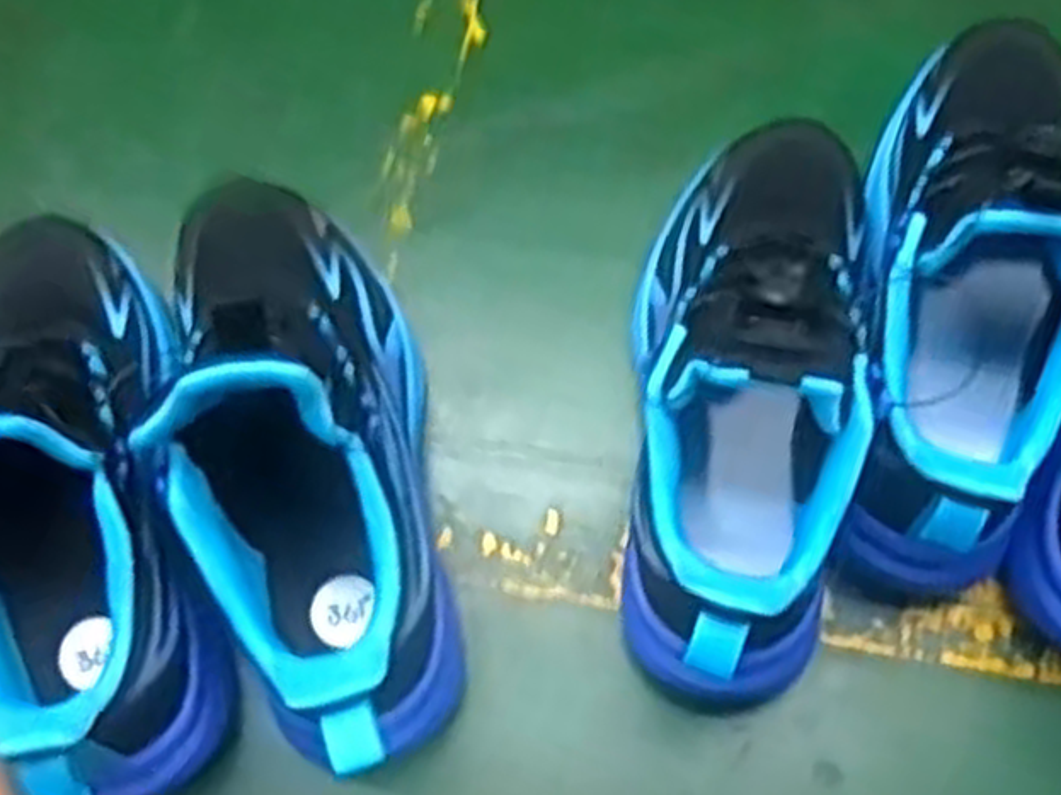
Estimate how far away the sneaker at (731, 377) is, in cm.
47.3
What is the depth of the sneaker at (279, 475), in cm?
47.1
